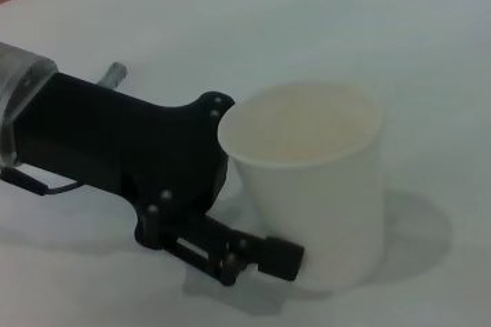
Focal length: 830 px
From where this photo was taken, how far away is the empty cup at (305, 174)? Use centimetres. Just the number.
34.8

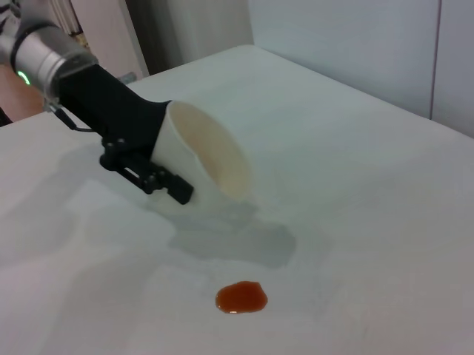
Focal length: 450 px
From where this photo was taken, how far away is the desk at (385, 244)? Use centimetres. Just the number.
40.0

